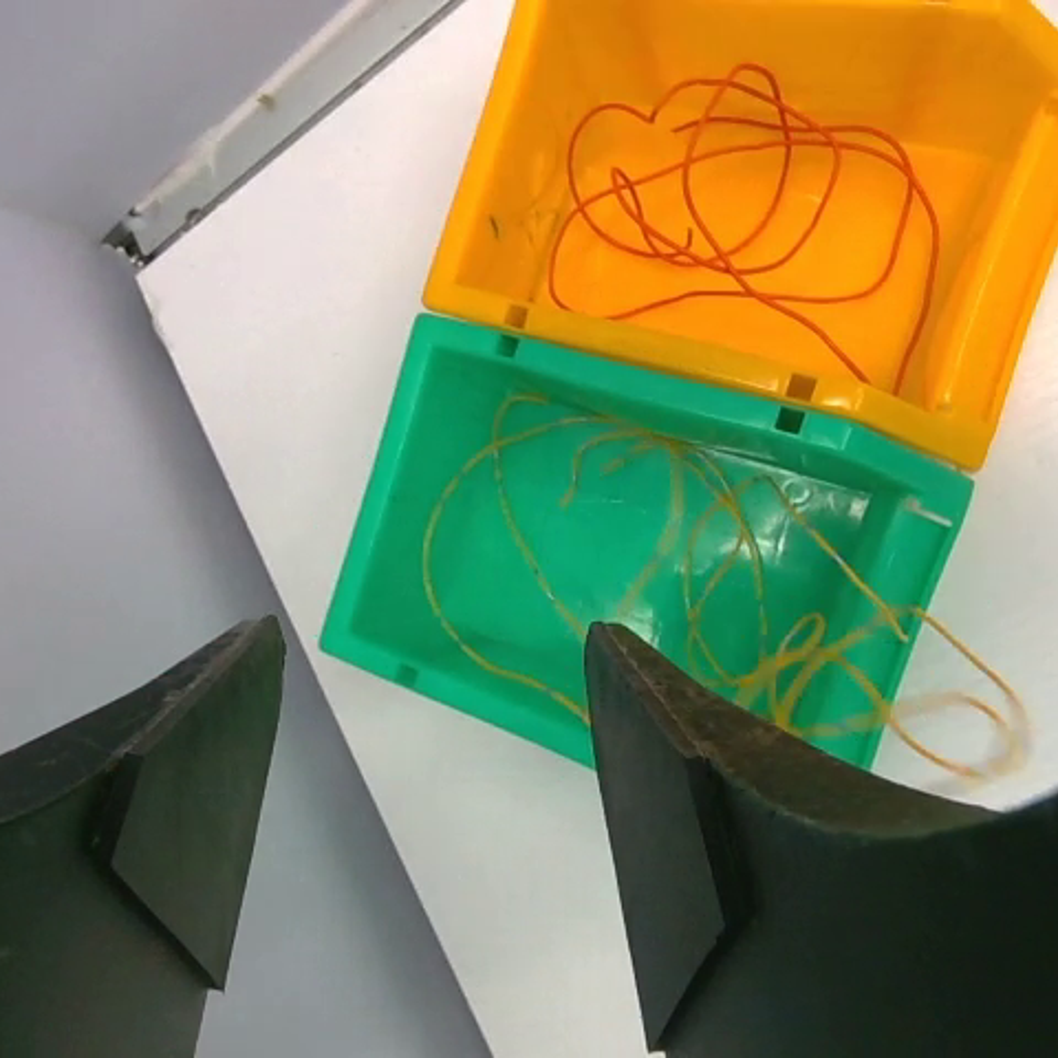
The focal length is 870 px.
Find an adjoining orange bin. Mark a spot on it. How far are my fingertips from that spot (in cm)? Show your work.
Where the fingertips would meet: at (430, 635), depth: about 14.9 cm
Adjoining orange bin: at (657, 219), depth: about 32.6 cm
Ahead = object depth - fingertip depth = 32.6 - 14.9 = 17.7 cm
Right of the fingertips: about 7.9 cm
Down from the fingertips: about -13.8 cm
Distance = sqrt(ahead^2 + right^2 + down^2) = sqrt(17.7^2 + 7.9^2 + (-13.8)^2) = 23.8 cm
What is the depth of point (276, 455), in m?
0.40
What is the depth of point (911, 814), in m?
0.06
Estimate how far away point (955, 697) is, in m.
0.29
